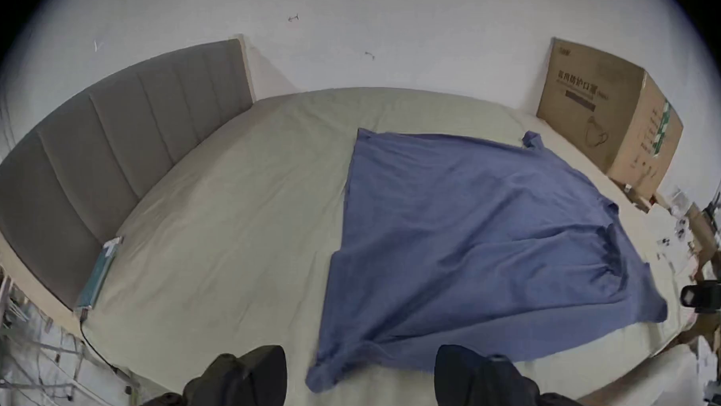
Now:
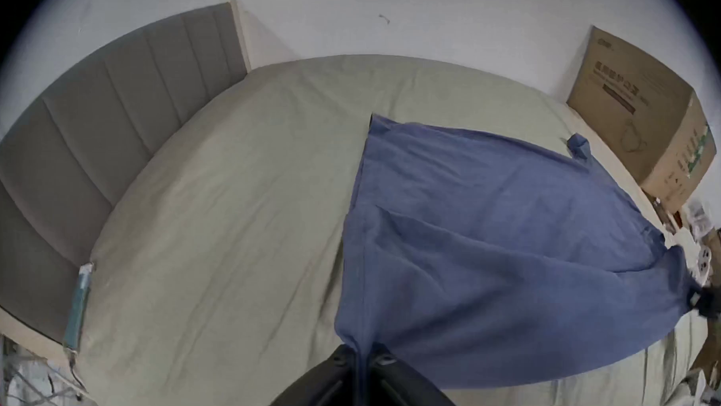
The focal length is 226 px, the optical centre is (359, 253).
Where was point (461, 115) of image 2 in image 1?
[430, 127]
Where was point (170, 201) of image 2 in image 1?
[198, 192]
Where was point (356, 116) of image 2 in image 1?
[346, 131]
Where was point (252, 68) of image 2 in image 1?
[256, 100]
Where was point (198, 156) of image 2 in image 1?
[220, 162]
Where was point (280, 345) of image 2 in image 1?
[291, 264]
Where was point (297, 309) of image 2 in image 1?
[305, 242]
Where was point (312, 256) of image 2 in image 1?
[316, 212]
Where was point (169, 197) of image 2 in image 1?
[197, 189]
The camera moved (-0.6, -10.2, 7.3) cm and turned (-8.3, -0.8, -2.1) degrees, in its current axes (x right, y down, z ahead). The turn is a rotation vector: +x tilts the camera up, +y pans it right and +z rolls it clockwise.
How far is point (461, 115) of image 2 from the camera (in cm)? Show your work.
In image 1: (430, 127)
Lens distortion: too large to triangulate
Depth ≈ 36.3 cm
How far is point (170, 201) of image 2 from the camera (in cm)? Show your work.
In image 1: (198, 192)
Lens distortion: too large to triangulate
Depth ≈ 27.0 cm
